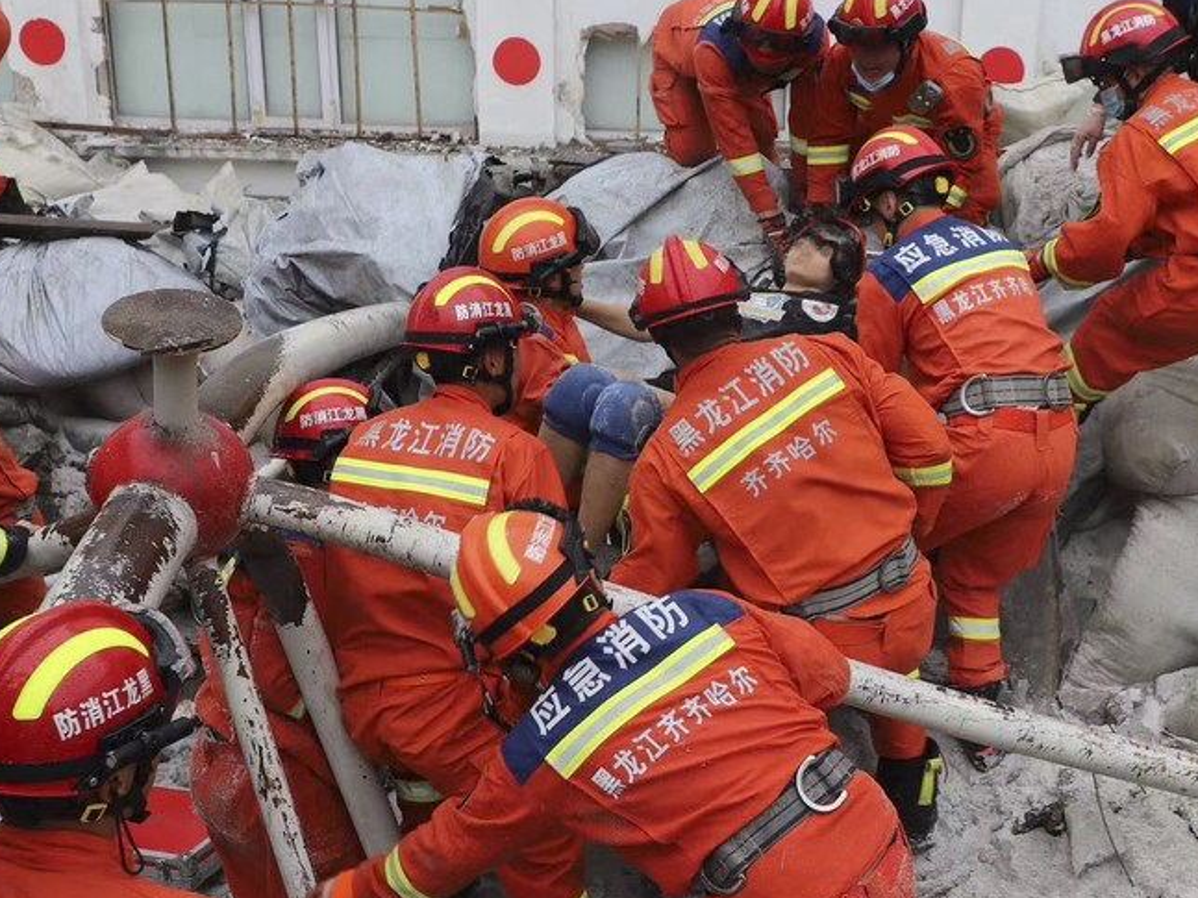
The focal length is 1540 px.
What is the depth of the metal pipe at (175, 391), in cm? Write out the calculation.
Edge pixels: (173, 353), (174, 440)
Physical size: about 15.1 cm
Size in pixels = sqrt((174 - 173)^2 + (440 - 353)^2) = 87 px
Distance from the camera = focal length * physical size / size in pixels = 1540 * 15.1 / 87 = 267.3 cm
